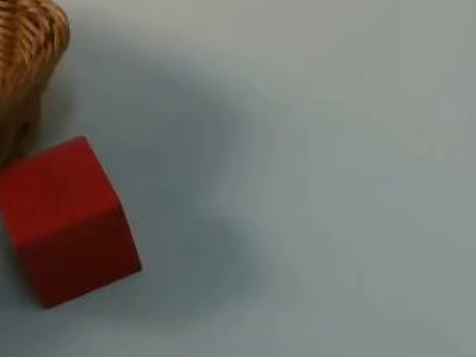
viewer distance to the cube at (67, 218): 0.448 m
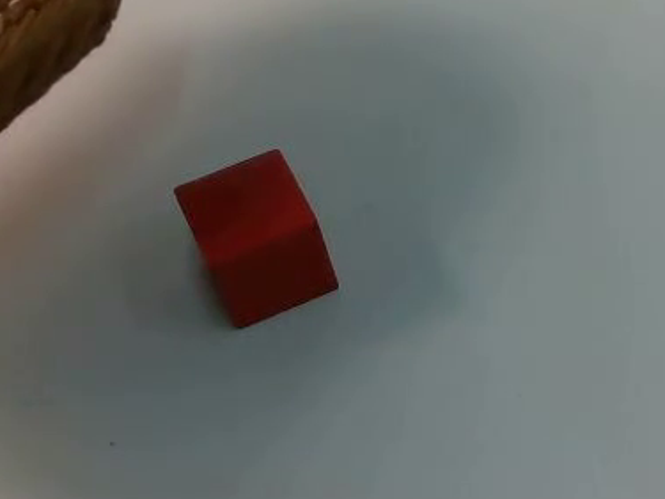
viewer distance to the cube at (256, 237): 0.447 m
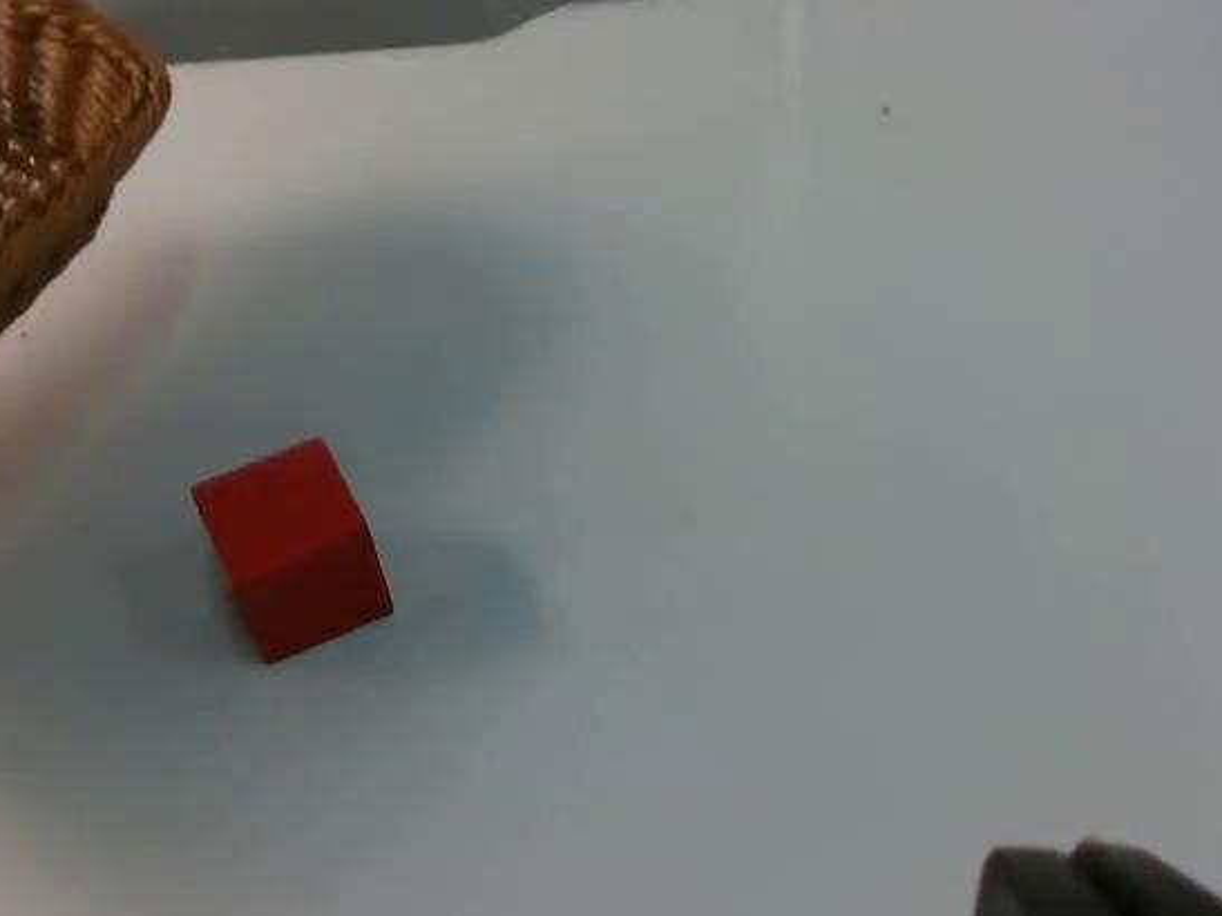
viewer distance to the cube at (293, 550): 0.450 m
